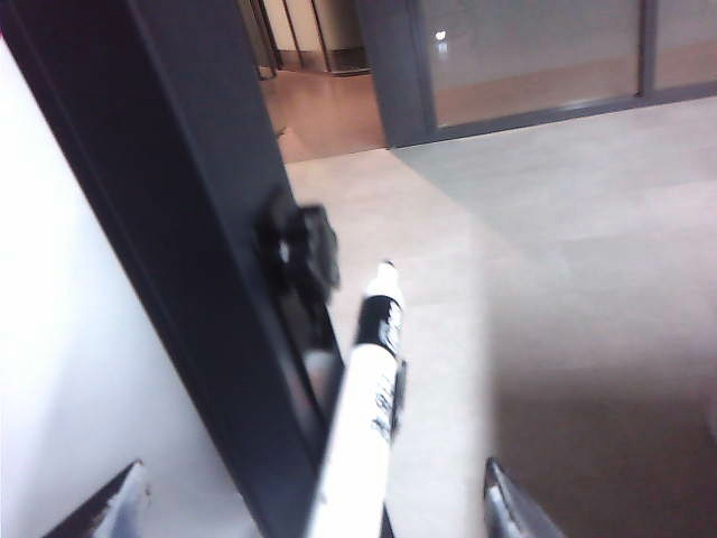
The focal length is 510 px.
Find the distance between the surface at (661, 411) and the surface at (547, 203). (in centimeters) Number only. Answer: 110.0
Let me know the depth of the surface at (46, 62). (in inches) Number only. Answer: 3.3
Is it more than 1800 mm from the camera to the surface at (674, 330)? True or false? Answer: false
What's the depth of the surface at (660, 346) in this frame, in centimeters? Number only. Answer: 129.4
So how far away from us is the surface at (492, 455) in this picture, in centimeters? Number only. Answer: 113.1
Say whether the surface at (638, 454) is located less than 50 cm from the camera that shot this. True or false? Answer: false
